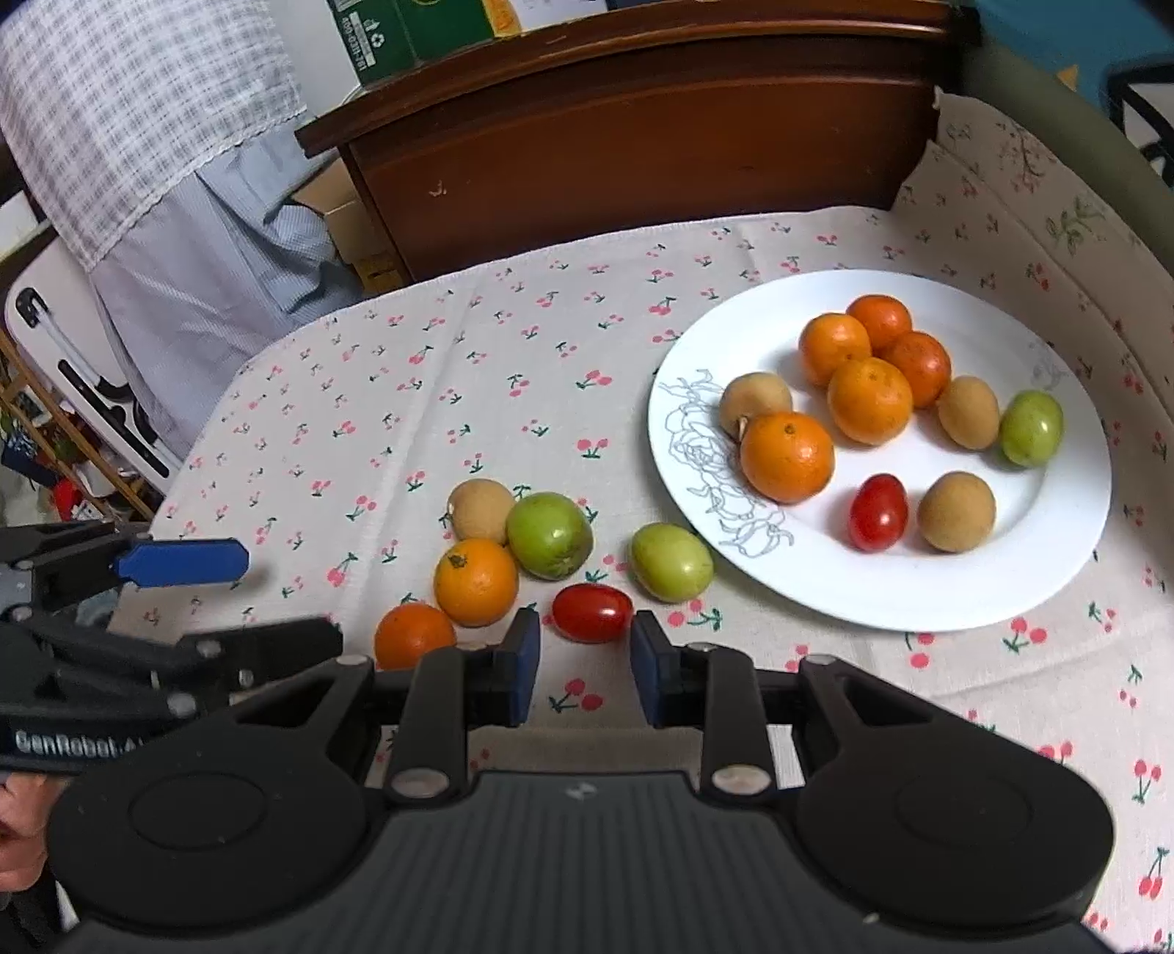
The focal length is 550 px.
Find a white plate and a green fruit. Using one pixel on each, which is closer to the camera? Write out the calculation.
White plate: pixel (833, 581), depth ~ 15.7 cm
Green fruit: pixel (548, 531), depth ~ 18.9 cm
Compare the depths: 15.7 < 18.9
Closer to the camera: white plate
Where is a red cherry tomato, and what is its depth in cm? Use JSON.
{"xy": [878, 514], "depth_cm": 15.7}
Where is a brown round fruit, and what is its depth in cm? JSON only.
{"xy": [760, 392], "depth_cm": 19.5}
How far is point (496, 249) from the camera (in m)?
0.404
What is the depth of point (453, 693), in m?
0.078
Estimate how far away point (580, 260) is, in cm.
35.2
